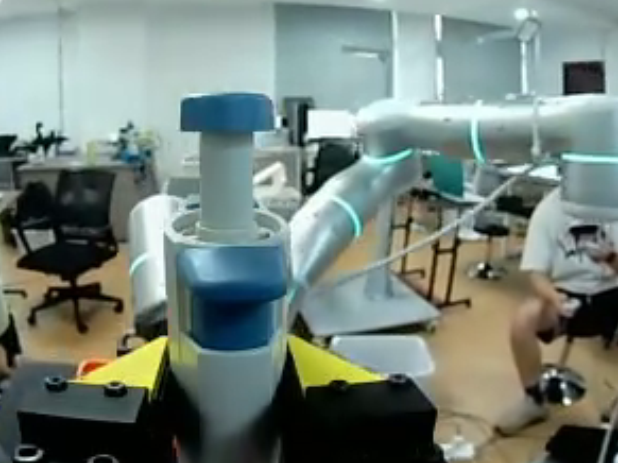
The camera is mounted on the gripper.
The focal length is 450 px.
farther of the surface at (321, 302) and the surface at (515, 353) = the surface at (321, 302)
measured depth of the surface at (211, 39) = 4.99 metres
more distant: the surface at (115, 94) or the surface at (491, 413) = the surface at (115, 94)
foreground pick, the surface at (62, 351) vs the surface at (37, 170) = the surface at (62, 351)
the surface at (515, 353) distance from the surface at (211, 39) = 4.76 metres
